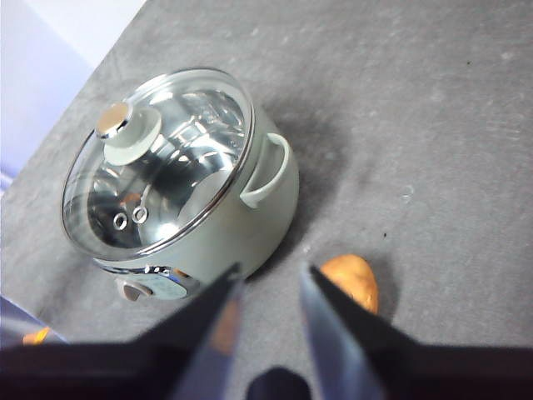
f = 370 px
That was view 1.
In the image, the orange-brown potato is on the right.
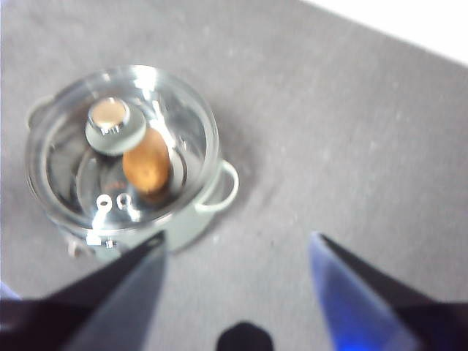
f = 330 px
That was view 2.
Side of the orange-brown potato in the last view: left.
